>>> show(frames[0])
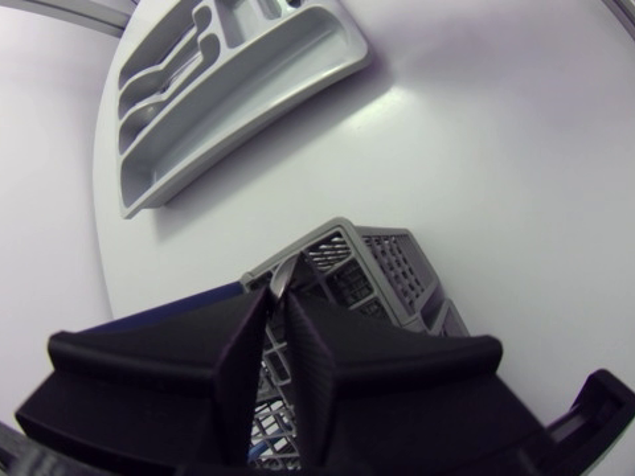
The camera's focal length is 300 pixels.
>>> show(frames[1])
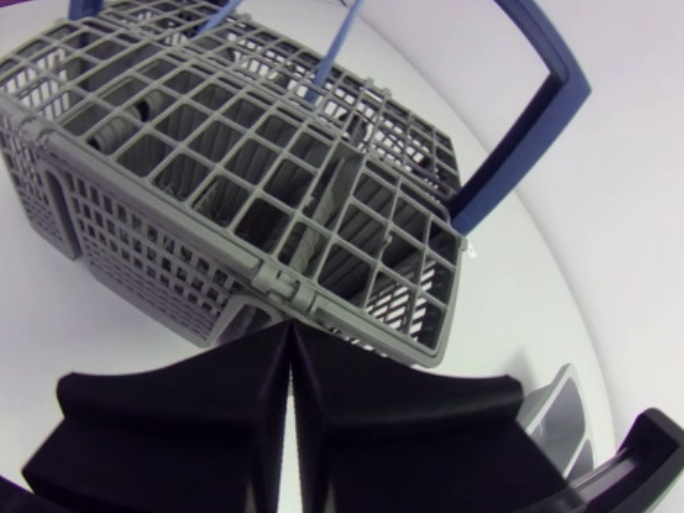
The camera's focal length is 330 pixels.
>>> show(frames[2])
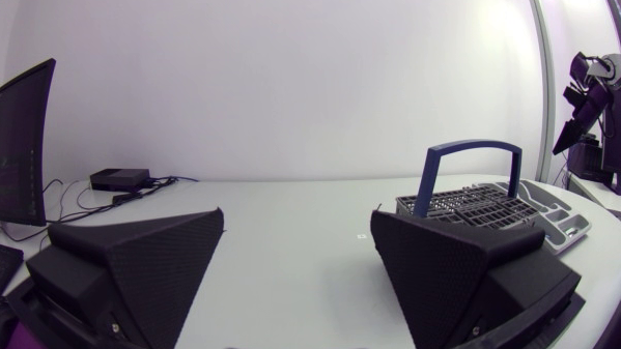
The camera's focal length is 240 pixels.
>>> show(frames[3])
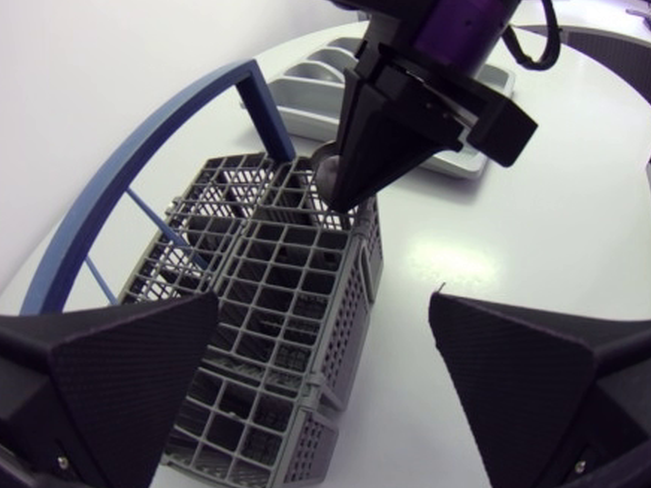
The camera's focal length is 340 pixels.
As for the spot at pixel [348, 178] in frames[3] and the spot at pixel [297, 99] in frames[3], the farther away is the spot at pixel [297, 99] in frames[3].
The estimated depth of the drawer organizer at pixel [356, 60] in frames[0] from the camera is twenty centimetres.
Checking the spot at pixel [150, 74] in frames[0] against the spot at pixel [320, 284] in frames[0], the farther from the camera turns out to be the spot at pixel [150, 74] in frames[0].
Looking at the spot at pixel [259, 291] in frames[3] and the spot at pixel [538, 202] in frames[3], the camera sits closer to the spot at pixel [259, 291] in frames[3].
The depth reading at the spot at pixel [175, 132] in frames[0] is thirty-three centimetres.
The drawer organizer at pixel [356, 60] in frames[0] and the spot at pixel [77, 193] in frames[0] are sixty-eight centimetres apart.
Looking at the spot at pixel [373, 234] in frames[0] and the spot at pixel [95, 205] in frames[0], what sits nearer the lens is the spot at pixel [373, 234] in frames[0].
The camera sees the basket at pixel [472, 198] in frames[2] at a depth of thirty-one centimetres.
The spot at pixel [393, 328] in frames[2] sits twenty-three centimetres from the camera.
